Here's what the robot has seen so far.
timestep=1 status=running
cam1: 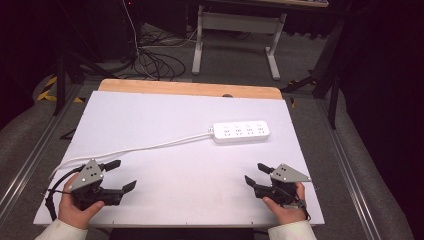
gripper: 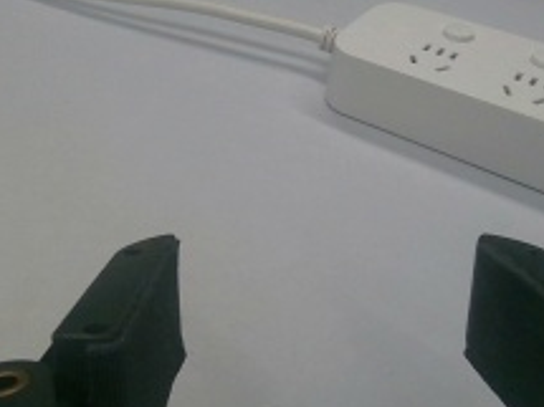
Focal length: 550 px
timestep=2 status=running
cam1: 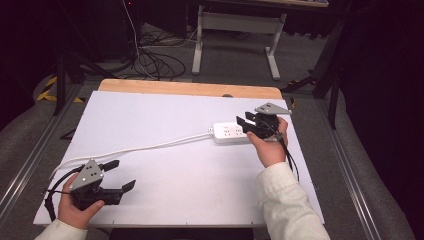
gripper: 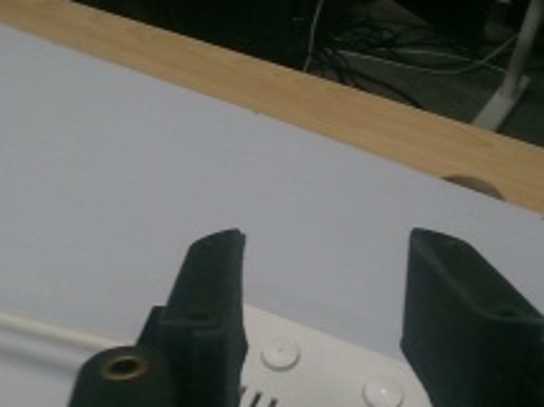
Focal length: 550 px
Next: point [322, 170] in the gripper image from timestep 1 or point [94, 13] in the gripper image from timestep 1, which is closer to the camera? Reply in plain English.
Point [322, 170] in the gripper image from timestep 1 is the nearer one.
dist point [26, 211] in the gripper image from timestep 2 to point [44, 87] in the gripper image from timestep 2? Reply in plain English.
About 136 millimeters, straight-line.
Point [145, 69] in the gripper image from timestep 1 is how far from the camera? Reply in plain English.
287 millimeters, roughly.
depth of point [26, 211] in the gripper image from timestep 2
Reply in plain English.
Point [26, 211] in the gripper image from timestep 2 sits about 310 millimeters away.
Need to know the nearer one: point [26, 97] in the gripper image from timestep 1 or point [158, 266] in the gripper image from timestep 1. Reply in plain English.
Going with point [158, 266] in the gripper image from timestep 1.
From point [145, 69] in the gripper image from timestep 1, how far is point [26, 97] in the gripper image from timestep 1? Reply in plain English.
Approximately 60 millimeters.
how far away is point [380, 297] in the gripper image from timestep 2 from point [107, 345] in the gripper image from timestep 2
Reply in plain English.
About 132 millimeters.
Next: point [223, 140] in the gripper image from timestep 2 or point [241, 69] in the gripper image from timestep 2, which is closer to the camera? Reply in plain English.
Point [223, 140] in the gripper image from timestep 2, I think.
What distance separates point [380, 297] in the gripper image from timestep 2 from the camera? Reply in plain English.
It's roughly 272 millimeters from the lens.
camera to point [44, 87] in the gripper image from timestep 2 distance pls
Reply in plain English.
Maybe 407 millimeters.
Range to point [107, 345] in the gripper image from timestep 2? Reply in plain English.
225 millimeters, roughly.
